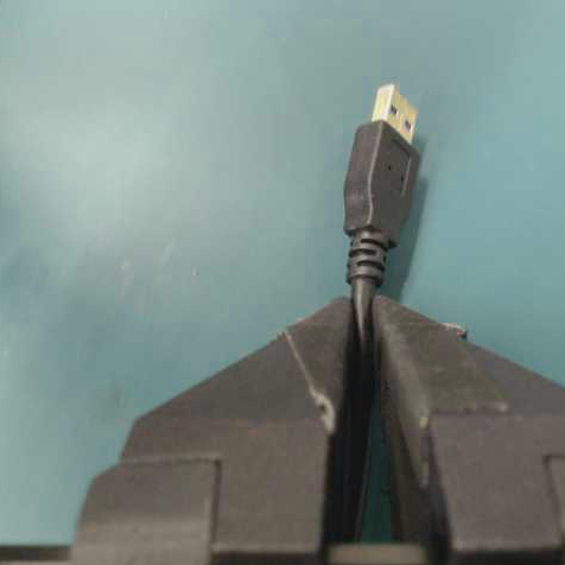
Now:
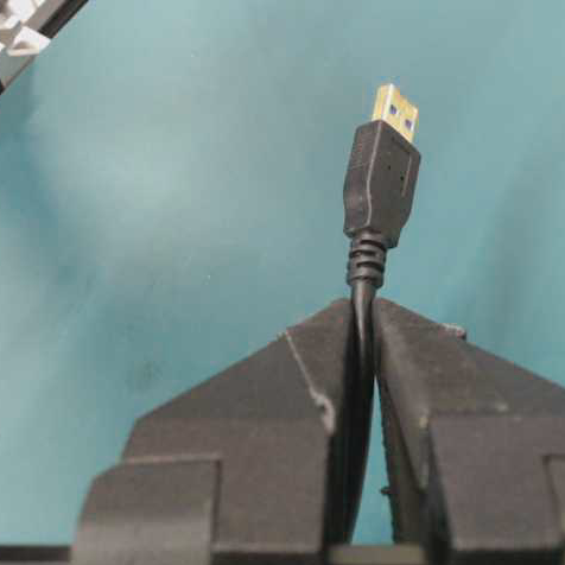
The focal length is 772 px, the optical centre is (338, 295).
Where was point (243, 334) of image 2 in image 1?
[220, 286]
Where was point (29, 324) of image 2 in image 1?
out of view
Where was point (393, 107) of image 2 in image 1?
moved
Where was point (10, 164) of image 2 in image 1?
out of view
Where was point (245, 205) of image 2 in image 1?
[215, 121]
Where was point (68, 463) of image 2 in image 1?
out of view
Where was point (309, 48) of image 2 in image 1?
out of view
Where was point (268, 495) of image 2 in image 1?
on the gripper
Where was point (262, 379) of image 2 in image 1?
on the gripper
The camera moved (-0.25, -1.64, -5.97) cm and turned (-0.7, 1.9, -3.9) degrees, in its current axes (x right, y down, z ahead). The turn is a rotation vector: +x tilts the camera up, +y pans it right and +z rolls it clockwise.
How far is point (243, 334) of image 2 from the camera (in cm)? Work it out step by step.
In image 1: (220, 286)
Lens distortion: small
With the camera's turn undone = (220, 286) rotated by (0.7, -1.9, 3.9) degrees = (195, 268)
Shift in y = 268 - 334 = -66 px
Pixels from centre = 268 - 295 = -27 px
Depth = (focal length * move down - pixels from centre * move ahead) / shift = (772 * (-1.64) - (-27) * (-5.97)) / (-66) = (-1266.08 - 161.19) / (-66) = -1427.27 / (-66) = 21.6 cm
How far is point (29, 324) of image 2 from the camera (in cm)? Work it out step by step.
In image 1: out of view, so can't triangulate
Estimated depth: about 21.1 cm
